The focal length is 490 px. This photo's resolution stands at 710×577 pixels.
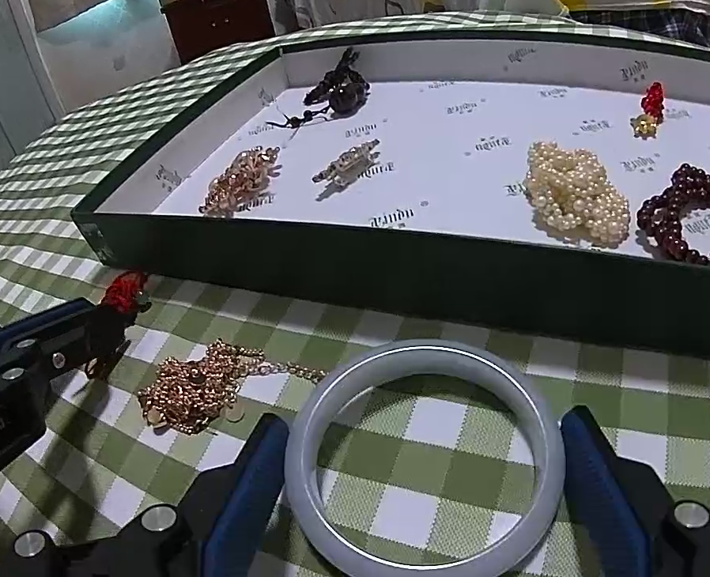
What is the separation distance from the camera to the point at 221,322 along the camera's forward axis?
0.181 meters

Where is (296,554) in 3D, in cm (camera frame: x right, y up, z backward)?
(-1.7, -6.8, -11.2)

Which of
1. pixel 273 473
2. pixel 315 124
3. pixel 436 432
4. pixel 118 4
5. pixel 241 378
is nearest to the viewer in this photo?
pixel 273 473

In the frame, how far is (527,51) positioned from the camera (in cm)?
26.7

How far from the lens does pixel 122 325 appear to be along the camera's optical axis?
0.181 m

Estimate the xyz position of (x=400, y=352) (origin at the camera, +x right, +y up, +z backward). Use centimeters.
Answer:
(1.3, -1.8, -13.5)

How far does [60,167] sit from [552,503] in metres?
0.469

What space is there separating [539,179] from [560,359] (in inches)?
3.14

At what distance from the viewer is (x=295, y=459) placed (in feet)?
0.388

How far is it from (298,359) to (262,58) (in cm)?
25.8

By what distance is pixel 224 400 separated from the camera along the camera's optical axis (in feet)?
0.504

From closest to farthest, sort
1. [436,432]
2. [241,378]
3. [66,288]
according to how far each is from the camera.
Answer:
[436,432], [241,378], [66,288]

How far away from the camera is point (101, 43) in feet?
6.729

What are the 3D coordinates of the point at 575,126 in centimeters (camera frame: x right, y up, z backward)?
(11.6, 8.8, -23.0)

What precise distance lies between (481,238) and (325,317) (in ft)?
0.220

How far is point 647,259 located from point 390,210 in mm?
117

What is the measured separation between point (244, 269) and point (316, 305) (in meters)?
0.031

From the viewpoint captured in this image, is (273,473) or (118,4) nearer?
(273,473)

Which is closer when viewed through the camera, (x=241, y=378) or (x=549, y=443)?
(x=549, y=443)

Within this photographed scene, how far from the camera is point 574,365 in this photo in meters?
0.133

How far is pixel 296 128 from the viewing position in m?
0.291

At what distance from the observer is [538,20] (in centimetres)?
42.5

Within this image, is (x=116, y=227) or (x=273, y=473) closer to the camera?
(x=273, y=473)
